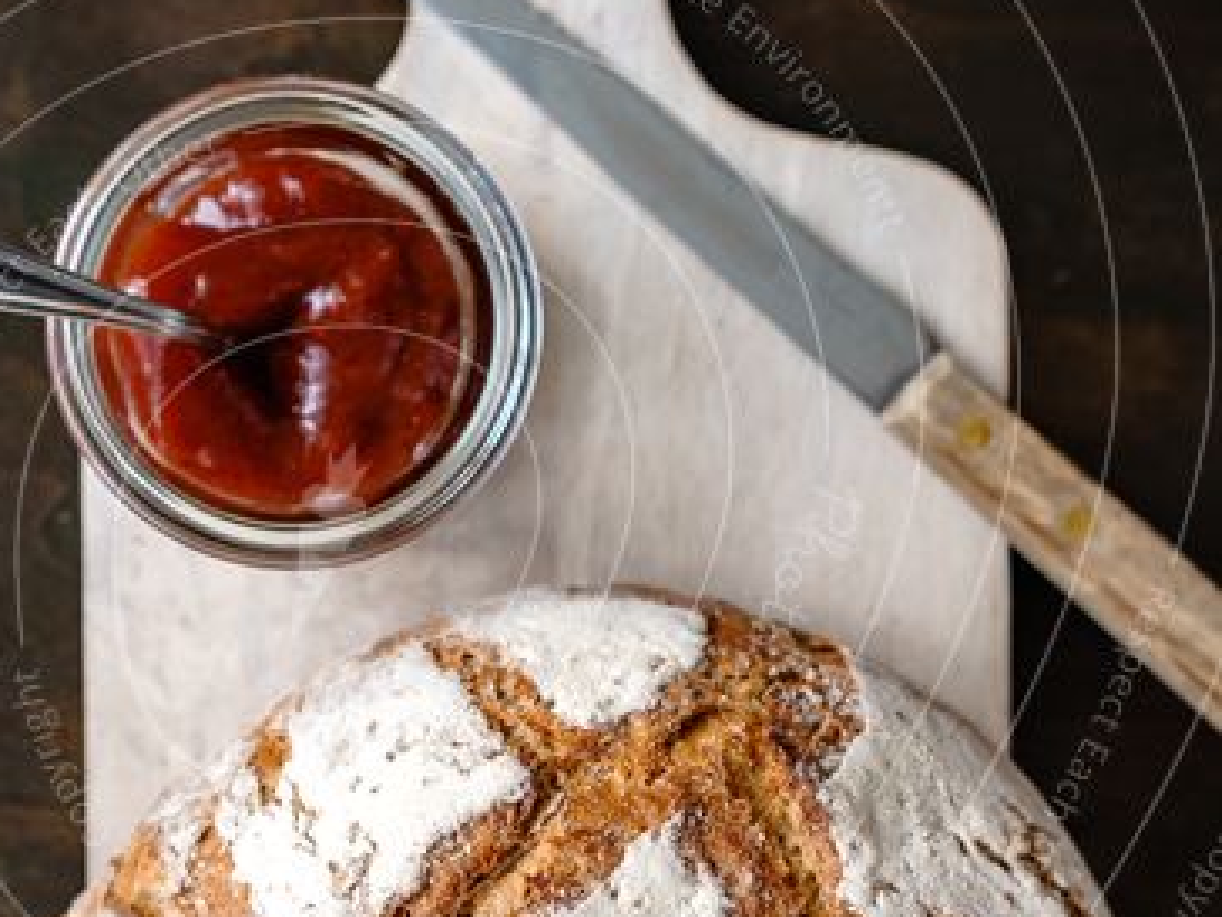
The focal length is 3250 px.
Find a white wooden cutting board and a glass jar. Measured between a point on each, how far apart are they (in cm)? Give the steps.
White wooden cutting board: at (629, 320), depth ~ 66.0 cm
Glass jar: at (461, 223), depth ~ 63.5 cm
Offset across the image ~ 3.9 cm
Depth offset = 66.0 - 63.5 = 2.5 cm
Straight-line distance = sqrt(offset across the image**2 + depth offset**2) = sqrt(3.9**2 + 2.5**2) = 4.6 cm
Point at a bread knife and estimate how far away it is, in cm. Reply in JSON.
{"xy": [834, 324], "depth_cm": 65.2}
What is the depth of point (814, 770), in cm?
58.0
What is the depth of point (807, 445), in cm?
65.8
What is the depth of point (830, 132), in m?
0.680
